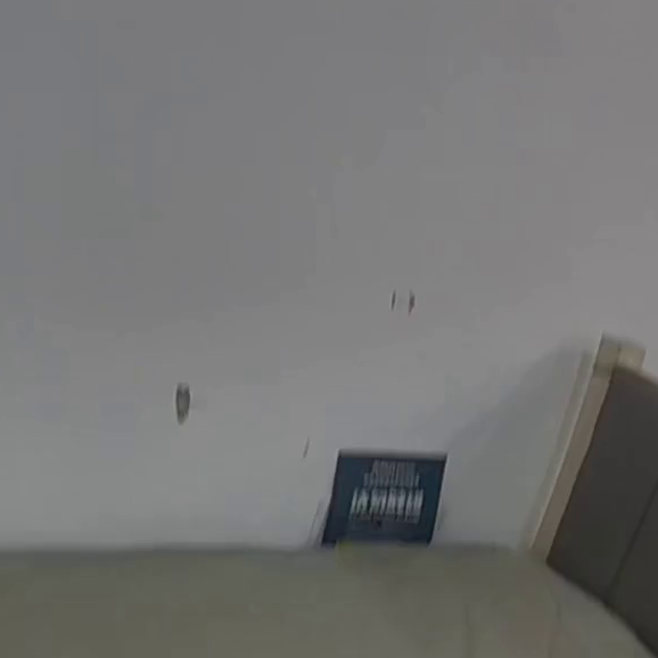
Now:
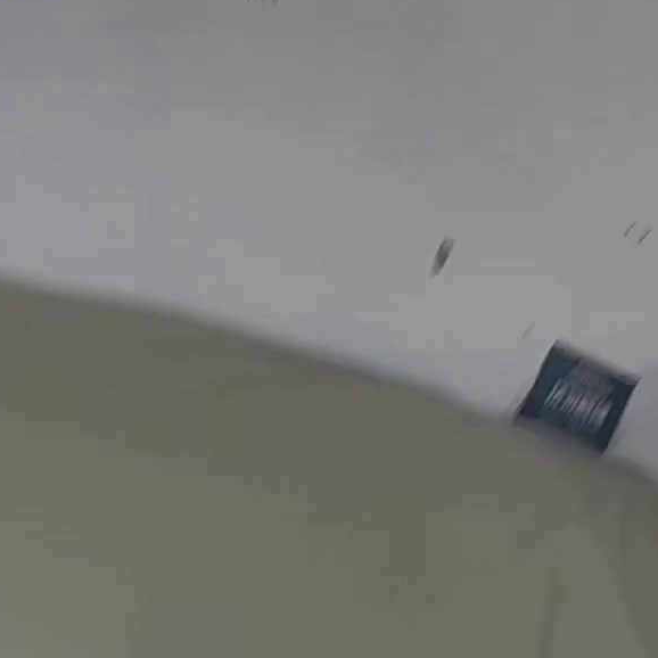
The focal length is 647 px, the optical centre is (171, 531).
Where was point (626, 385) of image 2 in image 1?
[435, 463]
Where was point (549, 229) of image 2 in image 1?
[299, 330]
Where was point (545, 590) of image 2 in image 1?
out of view
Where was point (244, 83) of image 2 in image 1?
out of view
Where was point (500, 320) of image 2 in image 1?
[271, 448]
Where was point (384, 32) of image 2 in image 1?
[47, 165]
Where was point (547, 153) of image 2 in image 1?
[274, 244]
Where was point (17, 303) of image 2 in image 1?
out of view
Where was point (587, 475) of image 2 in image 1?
[415, 592]
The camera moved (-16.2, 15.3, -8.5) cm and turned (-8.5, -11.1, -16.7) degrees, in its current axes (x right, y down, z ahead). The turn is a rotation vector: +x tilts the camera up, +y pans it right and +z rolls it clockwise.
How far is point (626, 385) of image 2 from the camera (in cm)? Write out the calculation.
Same point in image 1: (435, 463)
Lens distortion: too large to triangulate
Depth by eye: about 85.5 cm
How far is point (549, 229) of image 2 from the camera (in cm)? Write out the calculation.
Same point in image 1: (299, 330)
Lens distortion: too large to triangulate
Depth by eye: about 75.3 cm
